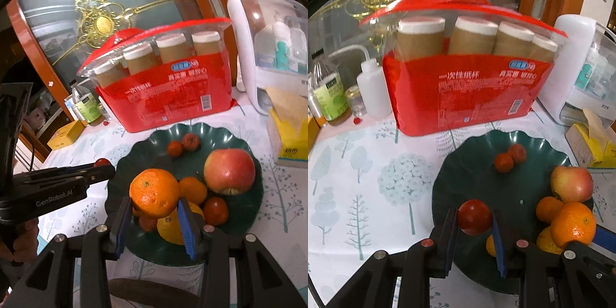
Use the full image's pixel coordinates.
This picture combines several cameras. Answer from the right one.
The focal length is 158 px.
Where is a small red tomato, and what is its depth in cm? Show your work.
Pixel: (474, 217)
Edge pixels: (466, 201), (482, 233)
Span in pixels = sqrt((482 - 466)^2 + (233 - 201)^2) = 36 px
Real span: about 2.7 cm
Depth = focal length * real span / span in pixels = 158 * 2.7 / 36 = 11.9 cm
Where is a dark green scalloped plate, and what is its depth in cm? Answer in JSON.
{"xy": [473, 184], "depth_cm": 21.5}
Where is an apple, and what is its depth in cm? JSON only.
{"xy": [572, 183], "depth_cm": 17.5}
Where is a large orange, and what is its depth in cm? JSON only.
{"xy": [573, 224], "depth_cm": 10.2}
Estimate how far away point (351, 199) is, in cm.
18.5
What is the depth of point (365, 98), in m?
0.235
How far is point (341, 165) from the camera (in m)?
0.212
